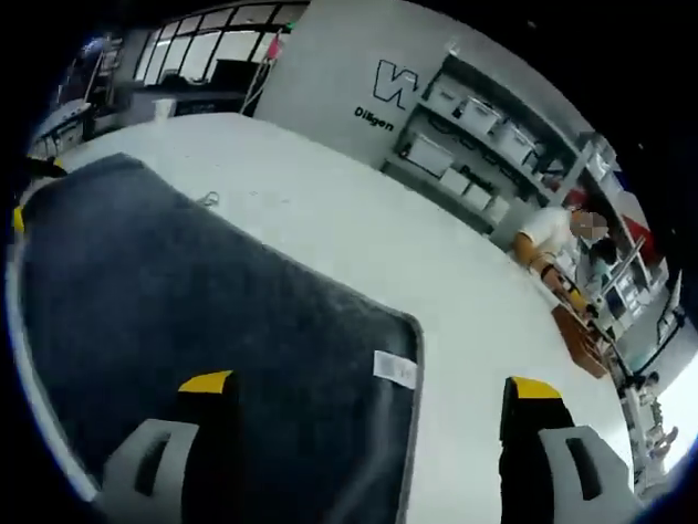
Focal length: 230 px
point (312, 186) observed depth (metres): 0.440
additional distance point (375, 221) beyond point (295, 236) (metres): 0.169
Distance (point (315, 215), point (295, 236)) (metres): 0.076
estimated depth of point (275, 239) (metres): 0.285
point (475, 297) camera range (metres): 0.515
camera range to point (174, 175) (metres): 0.252
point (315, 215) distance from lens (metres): 0.373
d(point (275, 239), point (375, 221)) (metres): 0.251
